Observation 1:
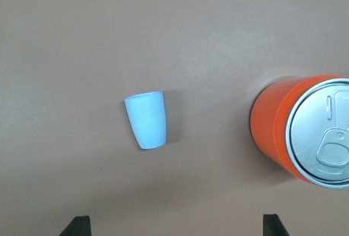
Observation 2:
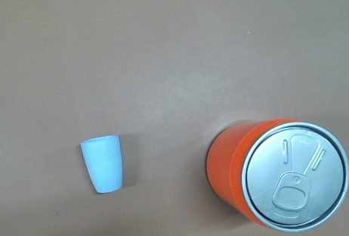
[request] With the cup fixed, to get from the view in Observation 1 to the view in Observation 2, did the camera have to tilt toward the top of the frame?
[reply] yes
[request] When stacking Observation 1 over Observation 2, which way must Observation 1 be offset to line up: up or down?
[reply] down
